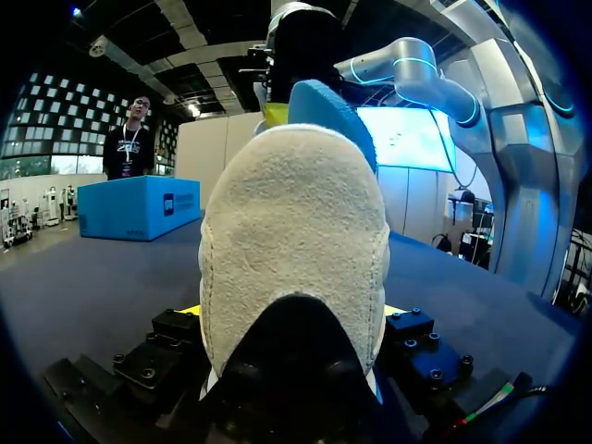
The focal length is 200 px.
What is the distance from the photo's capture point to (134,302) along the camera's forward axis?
135mm

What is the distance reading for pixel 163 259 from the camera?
0.26 meters

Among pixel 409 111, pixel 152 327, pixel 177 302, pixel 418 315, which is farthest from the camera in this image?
pixel 409 111

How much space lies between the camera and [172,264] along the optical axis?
24.4 centimetres

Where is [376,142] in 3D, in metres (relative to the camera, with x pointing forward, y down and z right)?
(1.743, -0.852, 0.832)

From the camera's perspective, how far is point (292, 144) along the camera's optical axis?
0.05 meters

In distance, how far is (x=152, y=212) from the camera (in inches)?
13.51

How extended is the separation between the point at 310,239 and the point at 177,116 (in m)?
6.36

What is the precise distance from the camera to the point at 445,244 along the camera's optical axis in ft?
6.65

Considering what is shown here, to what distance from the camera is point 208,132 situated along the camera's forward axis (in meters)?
2.23

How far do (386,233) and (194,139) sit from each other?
2867 mm

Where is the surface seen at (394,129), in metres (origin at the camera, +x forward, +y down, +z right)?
(1.612, -0.973, 1.009)

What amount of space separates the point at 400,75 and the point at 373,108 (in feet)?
5.62

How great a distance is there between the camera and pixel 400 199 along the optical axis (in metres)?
2.23

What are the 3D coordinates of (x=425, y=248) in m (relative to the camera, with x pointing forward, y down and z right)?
(0.368, 0.049, 0.294)

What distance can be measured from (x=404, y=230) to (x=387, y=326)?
8.611 feet

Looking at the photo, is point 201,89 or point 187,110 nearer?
point 201,89

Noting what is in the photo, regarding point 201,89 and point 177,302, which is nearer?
point 177,302

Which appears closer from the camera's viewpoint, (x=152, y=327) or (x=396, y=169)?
(x=152, y=327)

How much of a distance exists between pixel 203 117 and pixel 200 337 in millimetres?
6371

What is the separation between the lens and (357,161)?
56mm

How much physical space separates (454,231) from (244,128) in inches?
124.27

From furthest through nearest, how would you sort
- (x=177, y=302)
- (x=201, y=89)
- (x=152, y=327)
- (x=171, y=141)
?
(x=171, y=141), (x=201, y=89), (x=177, y=302), (x=152, y=327)
